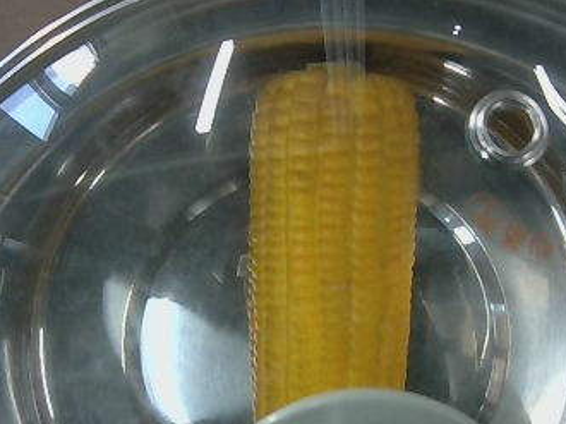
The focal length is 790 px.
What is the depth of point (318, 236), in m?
0.219
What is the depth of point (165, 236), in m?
0.279
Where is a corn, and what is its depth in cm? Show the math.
Position in the image: (337, 127)
Edges: (251, 239), (414, 242)
Size in pixels = sqrt((414 - 251)**2 + (242 - 239)**2) = 163 px
Actual size ~ 4.7 cm
Depth = focal length * actual size / size in pixels = 790 * 4.7 / 163 = 22.8 cm
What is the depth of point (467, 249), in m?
0.284
